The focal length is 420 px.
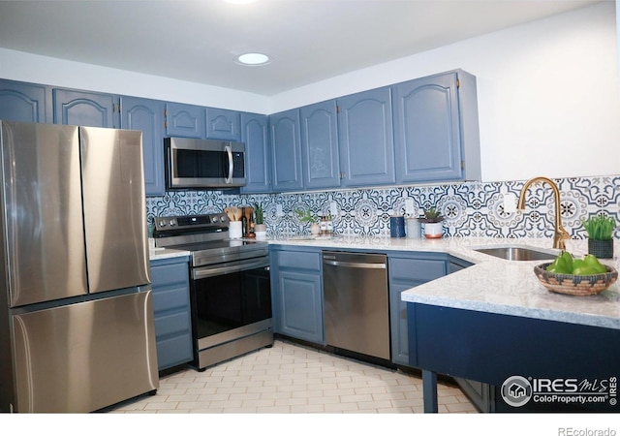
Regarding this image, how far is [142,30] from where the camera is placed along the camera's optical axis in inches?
103

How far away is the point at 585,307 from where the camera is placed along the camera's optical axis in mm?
1197

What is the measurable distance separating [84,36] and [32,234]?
1320mm

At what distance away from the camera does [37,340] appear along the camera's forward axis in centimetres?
221

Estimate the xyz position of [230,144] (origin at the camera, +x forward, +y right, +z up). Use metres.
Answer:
(3.73, -0.71, 0.65)

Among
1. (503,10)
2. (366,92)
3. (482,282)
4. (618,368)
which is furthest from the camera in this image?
(366,92)

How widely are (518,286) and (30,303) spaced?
2.31 meters

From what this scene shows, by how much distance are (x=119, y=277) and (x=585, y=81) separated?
3086 mm

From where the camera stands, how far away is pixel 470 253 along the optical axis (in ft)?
7.77

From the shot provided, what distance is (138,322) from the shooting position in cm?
261

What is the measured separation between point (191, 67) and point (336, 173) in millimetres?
1436

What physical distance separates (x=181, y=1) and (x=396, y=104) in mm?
1614

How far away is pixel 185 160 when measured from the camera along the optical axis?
341 centimetres

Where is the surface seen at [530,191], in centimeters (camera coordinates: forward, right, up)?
(283, 148, 18)

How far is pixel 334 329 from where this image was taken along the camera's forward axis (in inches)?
125

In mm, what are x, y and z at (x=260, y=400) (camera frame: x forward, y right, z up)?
(2539, -300, -1099)

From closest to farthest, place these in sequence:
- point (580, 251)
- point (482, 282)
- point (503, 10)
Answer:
point (482, 282)
point (580, 251)
point (503, 10)

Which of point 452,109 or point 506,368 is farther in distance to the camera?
point 452,109

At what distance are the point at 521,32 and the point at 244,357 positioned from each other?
3069 millimetres

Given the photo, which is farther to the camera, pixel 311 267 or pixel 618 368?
pixel 311 267

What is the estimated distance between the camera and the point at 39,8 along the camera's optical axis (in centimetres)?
227

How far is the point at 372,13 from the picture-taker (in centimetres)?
252
